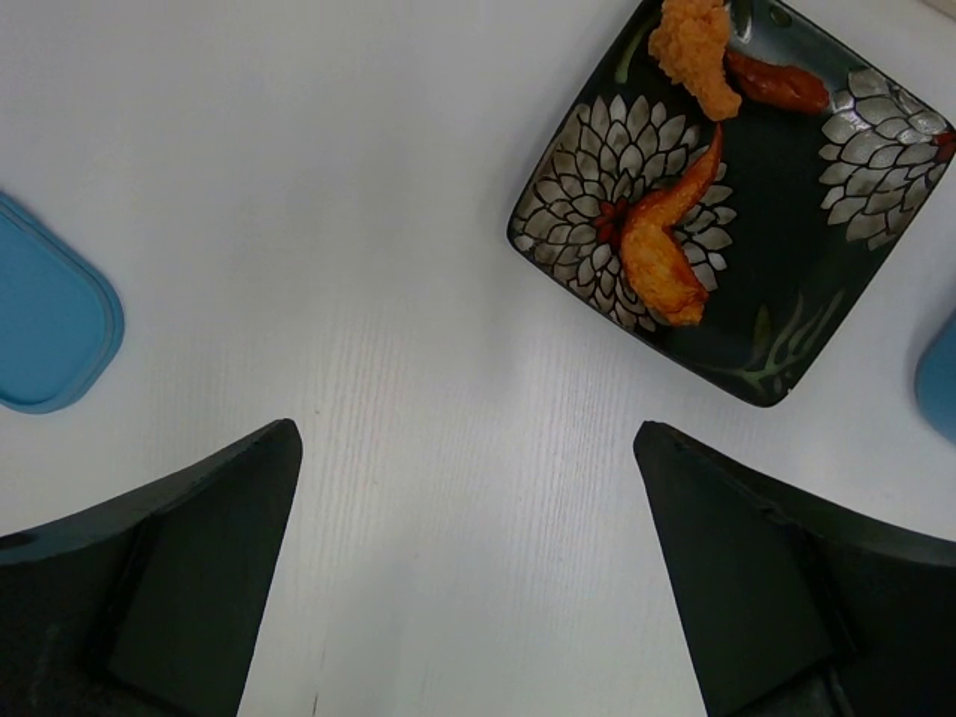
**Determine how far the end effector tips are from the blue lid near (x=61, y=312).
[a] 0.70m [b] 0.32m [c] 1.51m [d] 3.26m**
b

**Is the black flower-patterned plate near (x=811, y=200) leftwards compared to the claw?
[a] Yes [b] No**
b

